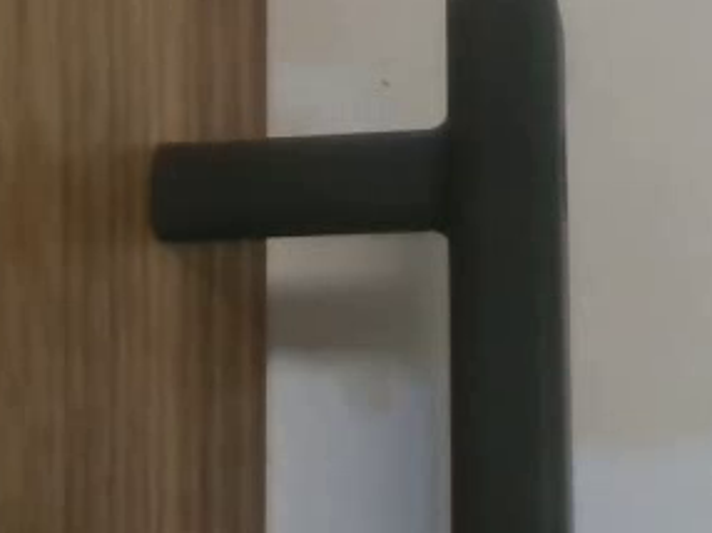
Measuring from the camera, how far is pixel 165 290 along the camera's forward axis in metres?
0.22

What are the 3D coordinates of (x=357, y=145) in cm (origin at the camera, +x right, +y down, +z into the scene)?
(0.0, -1.6, 20.5)

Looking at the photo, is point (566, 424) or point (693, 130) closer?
point (566, 424)

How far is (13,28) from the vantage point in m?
0.17

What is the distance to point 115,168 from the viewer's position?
0.653 ft

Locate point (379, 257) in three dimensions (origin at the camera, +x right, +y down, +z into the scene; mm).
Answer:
(4, -2, 268)

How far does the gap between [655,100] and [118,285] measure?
108 millimetres

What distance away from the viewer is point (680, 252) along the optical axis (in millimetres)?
255

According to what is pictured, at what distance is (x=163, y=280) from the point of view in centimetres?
21.5

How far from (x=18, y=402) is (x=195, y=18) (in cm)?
8.7

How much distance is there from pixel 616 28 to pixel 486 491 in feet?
0.36

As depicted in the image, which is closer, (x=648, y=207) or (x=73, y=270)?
(x=73, y=270)

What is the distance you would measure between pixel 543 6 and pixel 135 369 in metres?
0.07

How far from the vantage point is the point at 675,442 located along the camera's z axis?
250 mm

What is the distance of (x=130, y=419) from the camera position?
0.20m

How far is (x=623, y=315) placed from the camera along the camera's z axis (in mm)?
255

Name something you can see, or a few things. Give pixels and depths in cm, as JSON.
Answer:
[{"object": "handle", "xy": [511, 359], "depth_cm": 18.8}]
